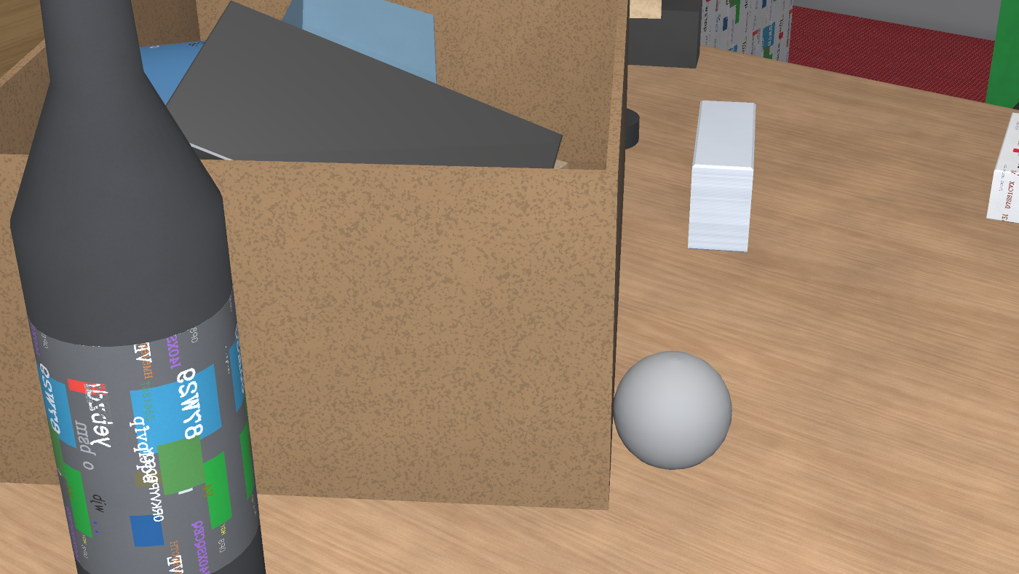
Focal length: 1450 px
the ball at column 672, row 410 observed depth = 66.8 cm
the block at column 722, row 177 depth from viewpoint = 87.9 cm
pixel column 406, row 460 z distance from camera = 67.1 cm
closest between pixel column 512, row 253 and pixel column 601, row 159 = pixel column 512, row 253
